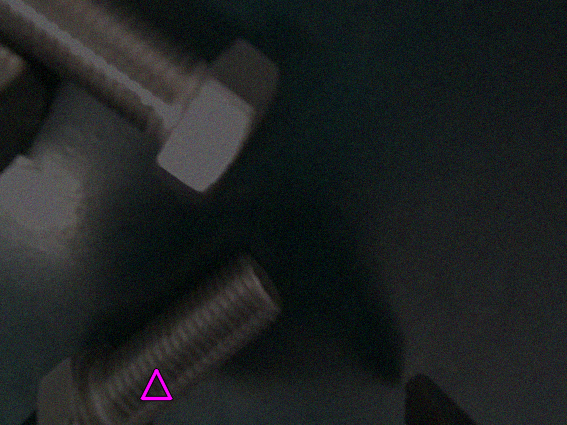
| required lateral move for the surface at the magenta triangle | Left |
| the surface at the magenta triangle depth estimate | 7 cm |
